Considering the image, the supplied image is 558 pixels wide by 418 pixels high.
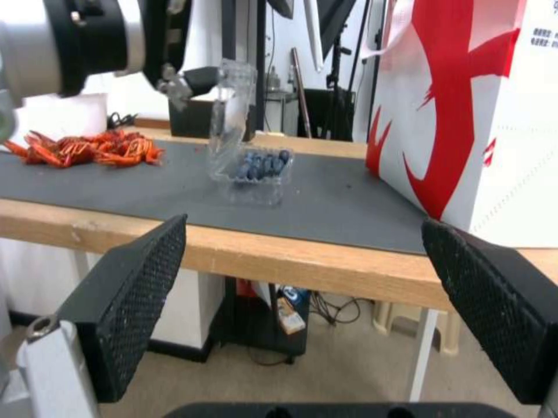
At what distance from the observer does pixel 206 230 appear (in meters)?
0.305

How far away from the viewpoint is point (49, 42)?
0.706 feet

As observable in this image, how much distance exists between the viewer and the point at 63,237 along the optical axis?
0.307 m

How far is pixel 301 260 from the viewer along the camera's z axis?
0.260 meters

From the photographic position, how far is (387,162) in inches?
17.86

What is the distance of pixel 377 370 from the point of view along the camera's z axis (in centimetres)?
121.2

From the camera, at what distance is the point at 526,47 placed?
25.0cm

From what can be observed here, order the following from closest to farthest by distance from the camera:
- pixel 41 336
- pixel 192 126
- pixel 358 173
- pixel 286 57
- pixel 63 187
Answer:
pixel 41 336
pixel 63 187
pixel 358 173
pixel 192 126
pixel 286 57

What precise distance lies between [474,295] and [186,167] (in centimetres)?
48.9

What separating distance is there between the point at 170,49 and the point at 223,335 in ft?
3.654

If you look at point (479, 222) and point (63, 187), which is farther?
point (63, 187)

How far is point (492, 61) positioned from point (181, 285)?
43.42 inches

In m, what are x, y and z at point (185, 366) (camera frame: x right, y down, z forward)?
(-0.395, 0.497, 1.186)

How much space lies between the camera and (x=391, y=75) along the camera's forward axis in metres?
0.424

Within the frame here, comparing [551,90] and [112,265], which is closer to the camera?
[112,265]

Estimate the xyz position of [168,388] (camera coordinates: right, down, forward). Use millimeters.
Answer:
(-435, 528, 1099)

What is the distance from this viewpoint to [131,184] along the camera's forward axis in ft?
1.363

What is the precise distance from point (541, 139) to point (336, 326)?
125.3cm

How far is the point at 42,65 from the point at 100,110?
0.447 metres

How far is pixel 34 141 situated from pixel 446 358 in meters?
1.549

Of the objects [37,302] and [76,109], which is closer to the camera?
[76,109]

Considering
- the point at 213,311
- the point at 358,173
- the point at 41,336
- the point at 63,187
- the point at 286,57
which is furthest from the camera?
the point at 286,57

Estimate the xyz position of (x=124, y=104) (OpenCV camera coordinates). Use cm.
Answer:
(-53.6, -27.4, 96.8)
